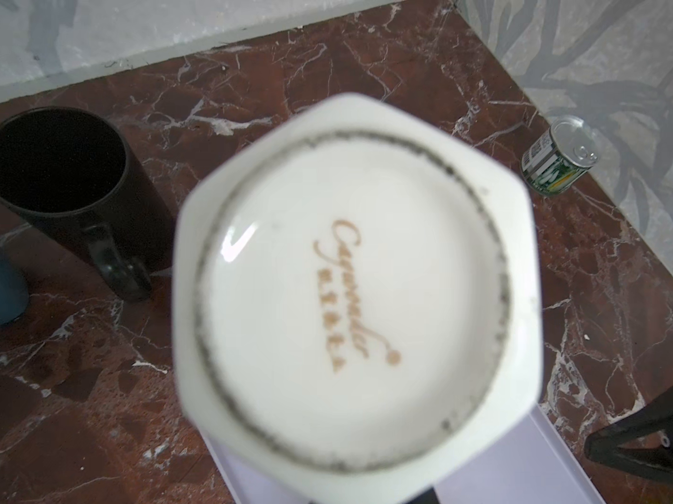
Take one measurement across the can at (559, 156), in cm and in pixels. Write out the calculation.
Physical size: about 6.8 cm
Opposite edges: (540, 137), (579, 176)
Size in the image = sqrt((579 - 540)^2 + (176 - 137)^2) = 55 px
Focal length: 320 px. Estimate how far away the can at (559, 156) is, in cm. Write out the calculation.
Distance from the camera = focal length * physical size / size in the image = 320 * 6.8 / 55 = 39.6 cm
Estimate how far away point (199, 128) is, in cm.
34.9
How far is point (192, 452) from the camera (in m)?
0.260
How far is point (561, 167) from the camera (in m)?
0.405
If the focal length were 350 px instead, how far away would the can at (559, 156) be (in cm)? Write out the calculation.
Distance from the camera = focal length * physical size / size in the image = 350 * 6.8 / 55 = 43.3 cm
